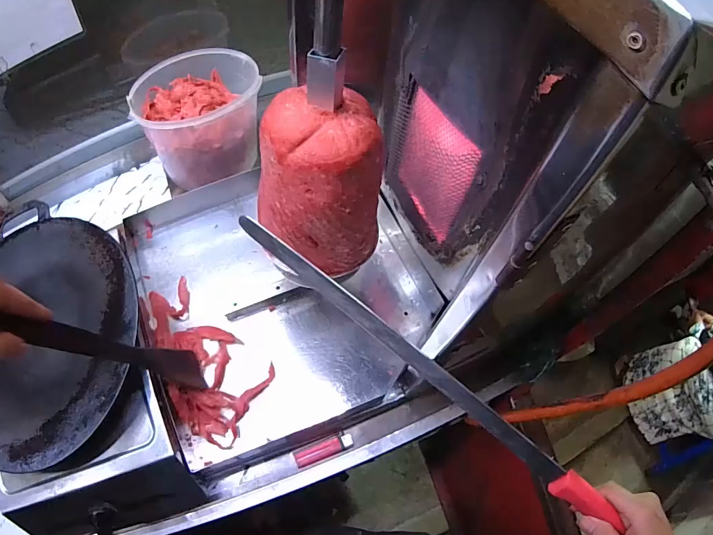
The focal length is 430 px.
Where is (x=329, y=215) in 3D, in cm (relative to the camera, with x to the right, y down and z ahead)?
(-2.3, -4.6, 37.2)

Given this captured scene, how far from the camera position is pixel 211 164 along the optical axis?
0.654 m

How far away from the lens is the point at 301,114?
32.4cm

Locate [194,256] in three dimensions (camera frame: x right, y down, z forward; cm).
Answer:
(-24.1, -2.0, 61.0)

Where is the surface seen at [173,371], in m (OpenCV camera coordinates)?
(-0.223, 0.122, 0.474)

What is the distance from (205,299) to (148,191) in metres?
0.283

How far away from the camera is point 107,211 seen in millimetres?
678

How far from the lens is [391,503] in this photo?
1.365 m

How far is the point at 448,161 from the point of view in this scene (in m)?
0.433

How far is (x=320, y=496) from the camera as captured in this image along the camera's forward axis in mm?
1287

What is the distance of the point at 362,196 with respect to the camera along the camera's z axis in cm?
37.0

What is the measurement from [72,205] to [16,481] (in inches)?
20.81

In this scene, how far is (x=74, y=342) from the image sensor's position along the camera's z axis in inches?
13.79

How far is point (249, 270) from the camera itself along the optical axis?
23.43 inches
